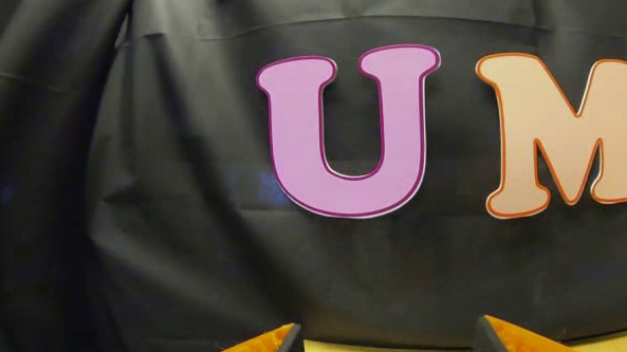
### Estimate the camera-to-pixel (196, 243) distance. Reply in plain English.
Relative to the camera, pixel (196, 243) sits at a depth of 63.3 cm.

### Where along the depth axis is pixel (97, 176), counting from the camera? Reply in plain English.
Relative to the camera, pixel (97, 176) sits at a depth of 62.5 cm.

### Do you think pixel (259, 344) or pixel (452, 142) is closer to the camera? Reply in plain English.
Comparing pixel (259, 344) and pixel (452, 142), the smaller distance from the camera belongs to pixel (259, 344).

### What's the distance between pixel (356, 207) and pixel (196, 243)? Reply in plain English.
The vector from pixel (356, 207) to pixel (196, 243) has a length of 33.1 cm.

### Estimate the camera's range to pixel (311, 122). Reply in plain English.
The distance from the camera to pixel (311, 122) is 57.3 cm.

